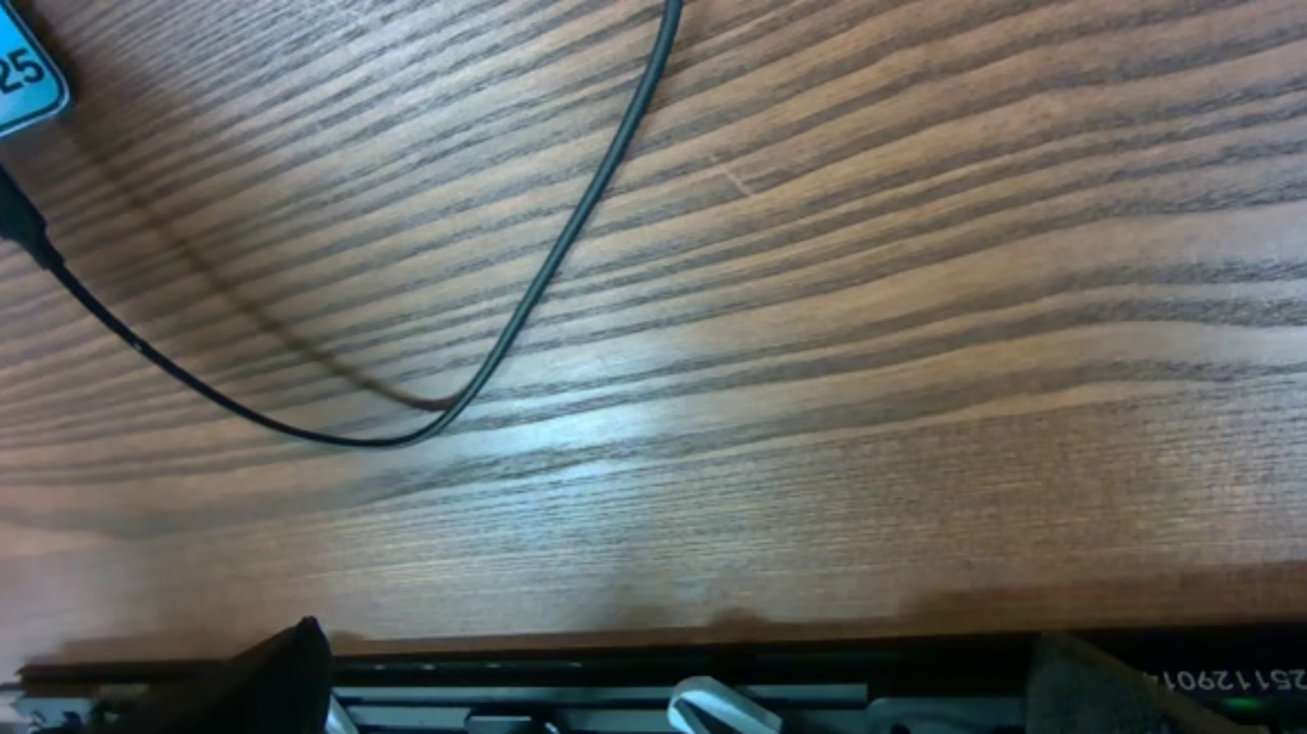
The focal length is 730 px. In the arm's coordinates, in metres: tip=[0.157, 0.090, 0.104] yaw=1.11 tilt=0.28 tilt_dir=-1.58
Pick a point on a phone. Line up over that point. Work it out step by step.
Phone: pixel (18, 81)
Spot straight below the gripper: (790, 309)
Offset right in the picture ~ -0.223 m
Offset up in the picture ~ 0.049 m
Picture right, in the arm's axes = (cos(yaw), sin(yaw)) = (cos(1.11), sin(1.11)) = (0.445, 0.896)
Picture up, in the arm's axes = (-sin(yaw), cos(yaw)) = (-0.896, 0.445)
Move = offset right * picture right + offset up * picture up = -0.223 * (0.445, 0.896) + 0.049 * (-0.896, 0.445) = (-0.143, -0.178) m
Goal = tip + move = (0.157, 0.090) + (-0.143, -0.178) = (0.014, -0.088) m
Distance to move = sqrt((-0.143)**2 + (-0.178)**2) = 0.228 m
Lined up before the move (within 0.02 m)? 0.228 >= 0.02, so no
